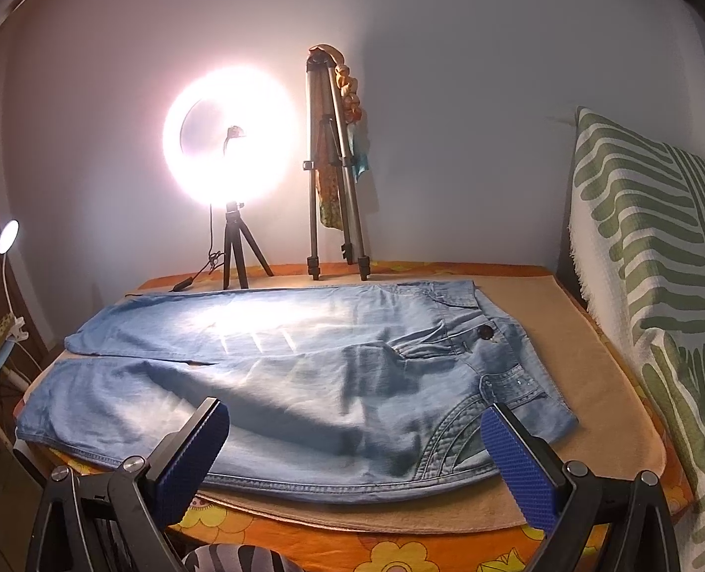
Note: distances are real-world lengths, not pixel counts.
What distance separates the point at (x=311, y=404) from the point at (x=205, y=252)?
Roughly 697 millimeters.
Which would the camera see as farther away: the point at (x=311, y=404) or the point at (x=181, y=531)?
The point at (x=311, y=404) is more distant.
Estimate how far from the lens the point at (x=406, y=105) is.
The point at (x=406, y=105) sits about 575 millimeters away.
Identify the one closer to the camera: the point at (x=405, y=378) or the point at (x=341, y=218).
Looks like the point at (x=405, y=378).
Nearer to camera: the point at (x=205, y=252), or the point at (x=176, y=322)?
Looks like the point at (x=176, y=322).
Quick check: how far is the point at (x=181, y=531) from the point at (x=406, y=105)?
~793 millimeters
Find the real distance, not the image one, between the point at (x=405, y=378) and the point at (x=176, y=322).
Around 484 millimeters, point to point.
